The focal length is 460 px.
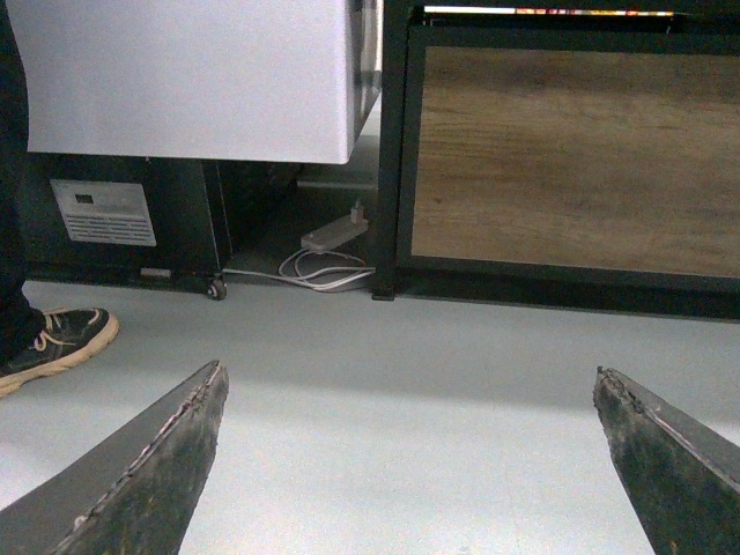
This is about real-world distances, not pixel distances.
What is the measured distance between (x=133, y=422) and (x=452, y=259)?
36.65 inches

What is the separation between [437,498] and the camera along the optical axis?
65.5 centimetres

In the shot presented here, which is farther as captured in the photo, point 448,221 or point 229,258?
point 229,258

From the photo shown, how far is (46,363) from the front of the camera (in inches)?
33.11

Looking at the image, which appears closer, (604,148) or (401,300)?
(604,148)

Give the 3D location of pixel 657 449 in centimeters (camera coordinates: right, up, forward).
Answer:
(5.1, -3.0, 8.1)

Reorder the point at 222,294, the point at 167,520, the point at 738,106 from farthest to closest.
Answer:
1. the point at 222,294
2. the point at 738,106
3. the point at 167,520

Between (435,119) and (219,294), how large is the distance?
1.961ft

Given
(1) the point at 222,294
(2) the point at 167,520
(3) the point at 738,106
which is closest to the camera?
(2) the point at 167,520

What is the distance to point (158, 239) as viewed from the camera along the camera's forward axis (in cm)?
103.6

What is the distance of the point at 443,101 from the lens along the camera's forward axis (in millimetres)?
807

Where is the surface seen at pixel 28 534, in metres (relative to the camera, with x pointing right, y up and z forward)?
(-0.042, -0.031, 0.057)

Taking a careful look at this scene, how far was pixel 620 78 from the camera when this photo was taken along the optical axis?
0.763 metres

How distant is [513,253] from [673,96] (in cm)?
37.8

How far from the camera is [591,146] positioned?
82.1 cm

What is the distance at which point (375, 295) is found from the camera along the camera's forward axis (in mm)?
1058

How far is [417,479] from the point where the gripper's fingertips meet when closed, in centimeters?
64.3

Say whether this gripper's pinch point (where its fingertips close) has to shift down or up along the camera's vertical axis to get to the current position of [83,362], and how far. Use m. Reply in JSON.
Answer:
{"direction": "down", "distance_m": 0.132}

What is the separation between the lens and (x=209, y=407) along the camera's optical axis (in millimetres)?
90

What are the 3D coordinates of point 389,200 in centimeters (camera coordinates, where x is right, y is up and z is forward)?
(4.0, 16.3, 92.5)

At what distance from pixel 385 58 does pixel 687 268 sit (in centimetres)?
72.6

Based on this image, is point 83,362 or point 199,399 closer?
point 199,399

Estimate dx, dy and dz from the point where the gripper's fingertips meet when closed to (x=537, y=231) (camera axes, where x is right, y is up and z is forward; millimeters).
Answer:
(325, 121, 813)

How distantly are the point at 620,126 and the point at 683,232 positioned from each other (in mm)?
261

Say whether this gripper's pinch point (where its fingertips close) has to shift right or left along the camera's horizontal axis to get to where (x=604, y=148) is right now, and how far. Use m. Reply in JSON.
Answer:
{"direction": "right", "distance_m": 0.413}

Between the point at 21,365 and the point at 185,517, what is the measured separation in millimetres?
962

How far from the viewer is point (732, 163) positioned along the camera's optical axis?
815mm
